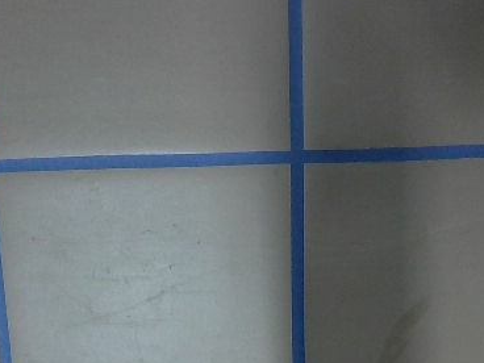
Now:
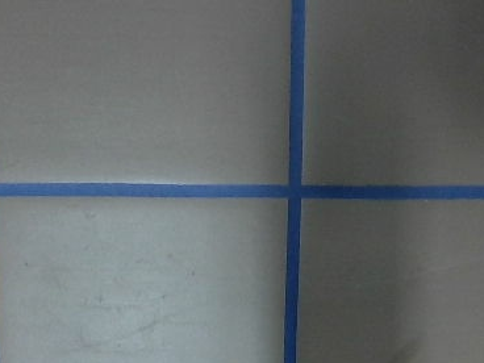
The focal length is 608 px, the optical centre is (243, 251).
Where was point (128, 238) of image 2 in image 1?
[133, 210]
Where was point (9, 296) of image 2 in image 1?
[18, 271]
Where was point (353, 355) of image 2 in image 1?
[360, 319]
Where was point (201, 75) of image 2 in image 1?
[200, 43]
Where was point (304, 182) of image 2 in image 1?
[306, 147]
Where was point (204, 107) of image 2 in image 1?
[204, 75]
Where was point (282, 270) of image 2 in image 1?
[287, 236]
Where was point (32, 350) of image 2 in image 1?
[43, 324]
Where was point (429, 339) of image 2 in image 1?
[436, 300]
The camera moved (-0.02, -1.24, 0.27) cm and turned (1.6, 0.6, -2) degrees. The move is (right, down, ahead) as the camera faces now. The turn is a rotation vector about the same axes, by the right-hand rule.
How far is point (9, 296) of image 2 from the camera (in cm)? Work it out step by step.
In image 1: (18, 271)
Lens distortion: small
Corrected for the turn = (18, 271) rotated by (-1.6, -0.6, 2) degrees = (10, 280)
Shift in y = 280 − 296 = -16 px
Pixels from centre = 280 − 251 = 29 px
Depth = (focal length × move down − pixels from centre × move ahead) ÷ shift = (608 × (-1.24) − 29 × 0.27) ÷ (-16) = (-753.92 − 7.83) ÷ (-16) = -761.75 ÷ (-16) = 47.6 cm
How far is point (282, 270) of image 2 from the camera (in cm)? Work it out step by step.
In image 1: (287, 236)
Lens distortion: small
Corrected for the turn = (287, 236) rotated by (-1.6, -0.6, 2) degrees = (281, 254)
Shift in y = 254 − 270 = -16 px
Pixels from centre = 254 − 251 = 3 px
Depth = (focal length × move down − pixels from centre × move ahead) ÷ shift = (608 × (-1.24) − 3 × 0.27) ÷ (-16) = (-753.92 − 0.81) ÷ (-16) = -754.73 ÷ (-16) = 47.2 cm
